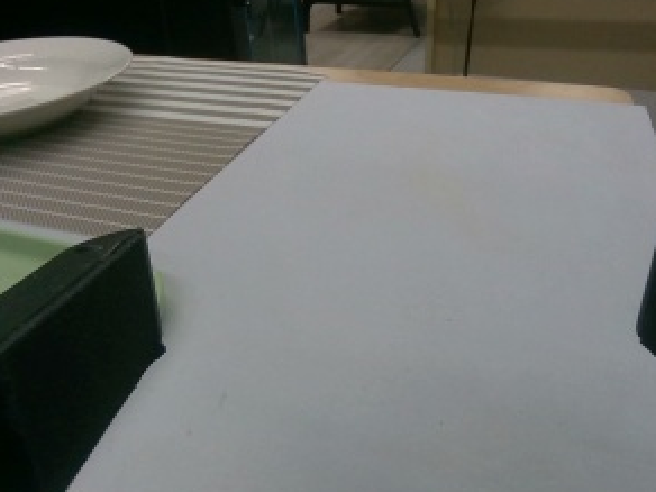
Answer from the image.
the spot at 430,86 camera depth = 0.465 meters.
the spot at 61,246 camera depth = 0.249 meters.
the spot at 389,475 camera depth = 0.152 meters.
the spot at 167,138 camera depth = 0.374 meters.
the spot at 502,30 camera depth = 1.353 meters.
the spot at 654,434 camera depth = 0.153 meters.
